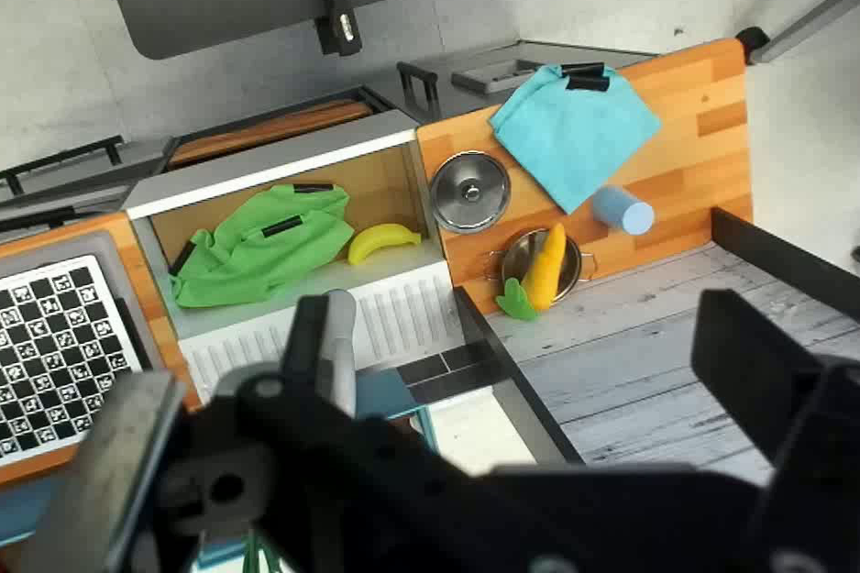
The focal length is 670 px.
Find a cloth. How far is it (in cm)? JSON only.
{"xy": [571, 134], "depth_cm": 73.9}
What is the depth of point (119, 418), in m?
0.103
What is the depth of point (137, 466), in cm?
9.3
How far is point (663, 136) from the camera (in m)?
0.776
